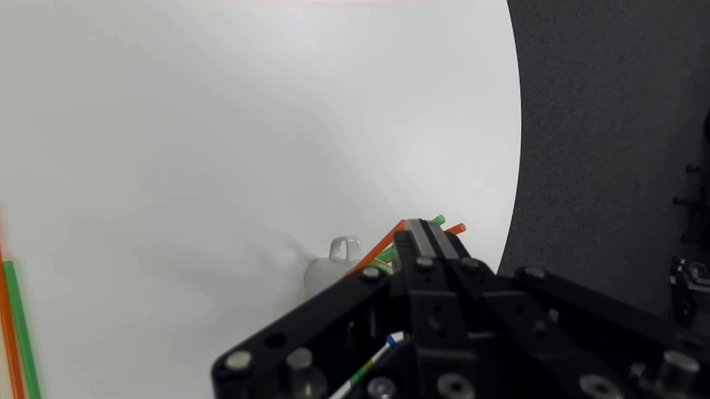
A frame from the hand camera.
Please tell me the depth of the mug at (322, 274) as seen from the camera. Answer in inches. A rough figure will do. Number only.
18
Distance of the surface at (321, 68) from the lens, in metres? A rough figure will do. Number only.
0.52
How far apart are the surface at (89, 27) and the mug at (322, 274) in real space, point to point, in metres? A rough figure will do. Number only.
0.36
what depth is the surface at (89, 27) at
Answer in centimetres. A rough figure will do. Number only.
38
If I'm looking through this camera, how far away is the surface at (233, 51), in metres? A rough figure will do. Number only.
0.46
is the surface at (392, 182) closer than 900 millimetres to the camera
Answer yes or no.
Yes
